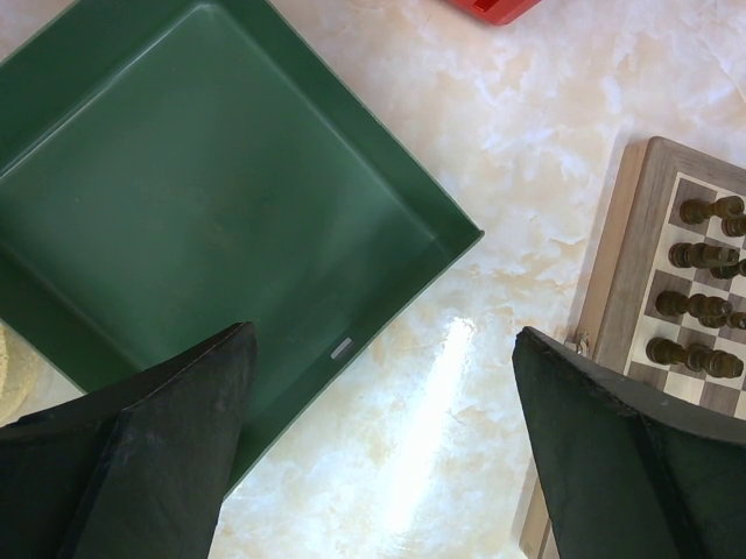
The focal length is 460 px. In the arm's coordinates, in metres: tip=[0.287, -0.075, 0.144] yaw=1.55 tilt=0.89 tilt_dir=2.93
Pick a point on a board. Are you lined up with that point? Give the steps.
Board: pixel (661, 174)
Spot straight below the gripper: (334, 312)
Offset right in the image: about 0.206 m
Offset up in the image: about 0.086 m
Image right, in the arm's axes = (cos(yaw), sin(yaw)) = (cos(1.55), sin(1.55)) = (0.021, 1.000)
Image up, in the arm's axes = (-sin(yaw), cos(yaw)) = (-1.000, 0.021)
Move = offset right * image right + offset up * image up = 0.206 * (0.021, 1.000) + 0.086 * (-1.000, 0.021) = (-0.082, 0.208) m
New position = tip + move = (0.287, -0.075) + (-0.082, 0.208) = (0.205, 0.133) m
Distance to move = sqrt((-0.082)^2 + 0.208^2) = 0.224 m
Lined up (within 0.02 m)? 0.224 >= 0.02, so no
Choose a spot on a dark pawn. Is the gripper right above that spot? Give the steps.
Dark pawn: pixel (695, 212)
Spot straight below the gripper: (334, 312)
Offset right in the image: about 0.226 m
Offset up in the image: about 0.062 m
Image right, in the arm's axes = (cos(yaw), sin(yaw)) = (cos(1.55), sin(1.55)) = (0.021, 1.000)
Image up, in the arm's axes = (-sin(yaw), cos(yaw)) = (-1.000, 0.021)
Move = offset right * image right + offset up * image up = 0.226 * (0.021, 1.000) + 0.062 * (-1.000, 0.021) = (-0.057, 0.227) m
New position = tip + move = (0.287, -0.075) + (-0.057, 0.227) = (0.230, 0.152) m
Distance to move = sqrt((-0.057)^2 + 0.227^2) = 0.234 m
Lined up (within 0.02 m)? 0.234 >= 0.02, so no
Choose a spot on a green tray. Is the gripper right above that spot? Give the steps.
Green tray: pixel (198, 183)
Spot straight below the gripper: (334, 312)
Offset right in the image: about -0.078 m
Offset up in the image: about 0.073 m
Image right, in the arm's axes = (cos(yaw), sin(yaw)) = (cos(1.55), sin(1.55)) = (0.021, 1.000)
Image up, in the arm's axes = (-sin(yaw), cos(yaw)) = (-1.000, 0.021)
Move = offset right * image right + offset up * image up = -0.078 * (0.021, 1.000) + 0.073 * (-1.000, 0.021) = (-0.075, -0.076) m
New position = tip + move = (0.287, -0.075) + (-0.075, -0.076) = (0.212, -0.151) m
Distance to move = sqrt((-0.075)^2 + (-0.076)^2) = 0.107 m
Lined up (within 0.02 m)? 0.107 >= 0.02, so no
